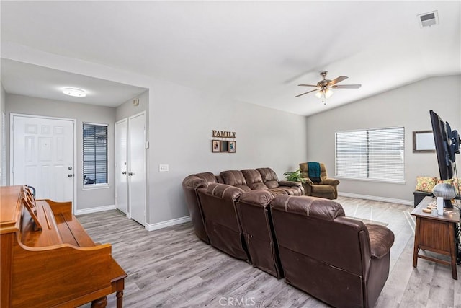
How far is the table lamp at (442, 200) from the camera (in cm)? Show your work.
Endpoints: (442, 181), (441, 214)
True size ≈ 41.0 cm
Size in the image = √((442 − 441)² + (214 − 181)²) = 33 px
Focal length ≈ 220 px
Depth = focal length × true size ÷ size in the image = 220 × 41.0 ÷ 33 = 273.3 cm
